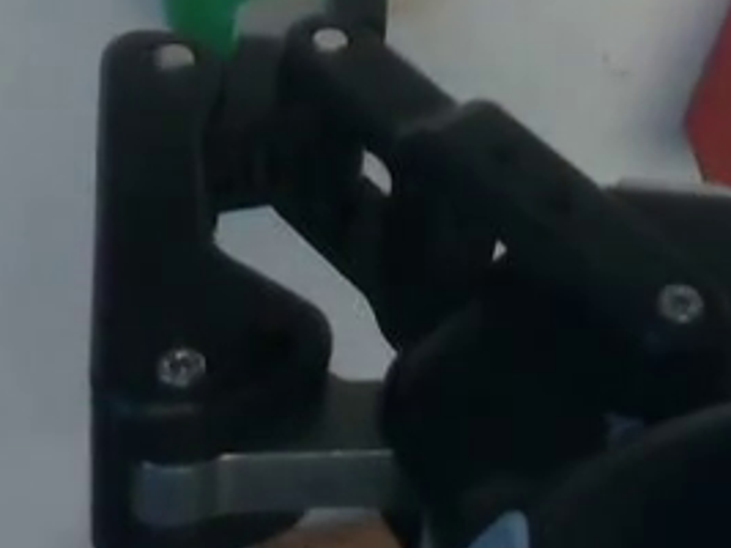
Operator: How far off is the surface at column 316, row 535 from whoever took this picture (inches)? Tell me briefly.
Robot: The z-distance from the camera to the surface at column 316, row 535 is 19.9 in.
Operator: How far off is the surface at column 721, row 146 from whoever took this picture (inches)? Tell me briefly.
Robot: The z-distance from the camera to the surface at column 721, row 146 is 15.3 in.
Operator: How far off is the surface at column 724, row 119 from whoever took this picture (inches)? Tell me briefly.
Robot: The z-distance from the camera to the surface at column 724, row 119 is 15.3 in.
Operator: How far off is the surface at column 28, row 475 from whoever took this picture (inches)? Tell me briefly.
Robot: The z-distance from the camera to the surface at column 28, row 475 is 19.5 in.
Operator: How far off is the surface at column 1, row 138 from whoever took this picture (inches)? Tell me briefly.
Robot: The z-distance from the camera to the surface at column 1, row 138 is 16.6 in.
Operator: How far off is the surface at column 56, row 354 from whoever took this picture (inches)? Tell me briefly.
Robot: The z-distance from the camera to the surface at column 56, row 354 is 18.4 in.
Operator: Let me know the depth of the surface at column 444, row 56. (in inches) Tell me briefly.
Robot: The camera sees the surface at column 444, row 56 at a depth of 16.0 in.
